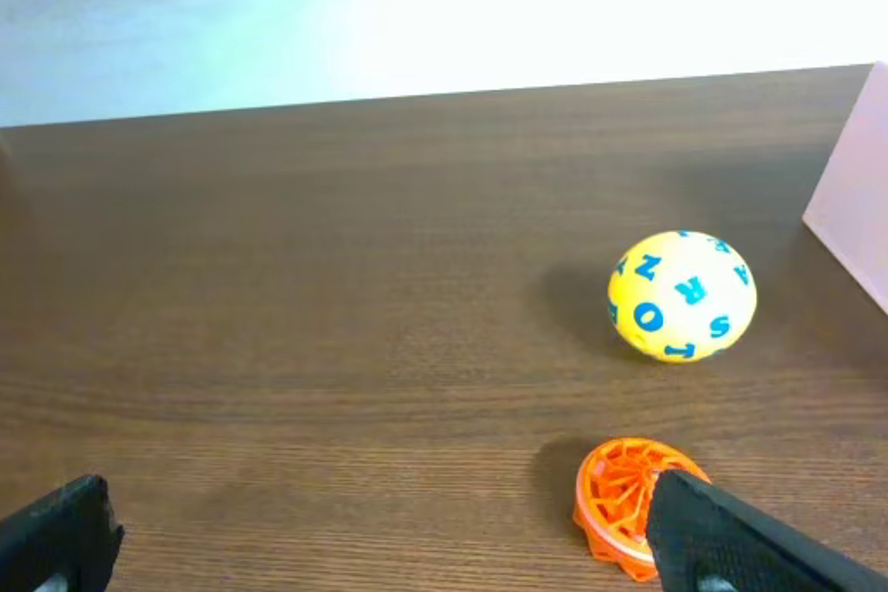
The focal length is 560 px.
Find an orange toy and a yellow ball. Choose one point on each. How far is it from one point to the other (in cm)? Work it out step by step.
Orange toy: at (625, 461), depth ~ 22.7 cm
Yellow ball: at (681, 283), depth ~ 25.3 cm
Gap in the image plane ~ 8.2 cm
Depth gap = 25.3 - 22.7 = 2.6 cm
Straight-line distance = sqrt(gap in the image plane**2 + depth gap**2) = sqrt(8.2**2 + 2.6**2) = 8.6 cm
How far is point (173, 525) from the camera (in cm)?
25.3
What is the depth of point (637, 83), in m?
0.551
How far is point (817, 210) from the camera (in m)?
0.352
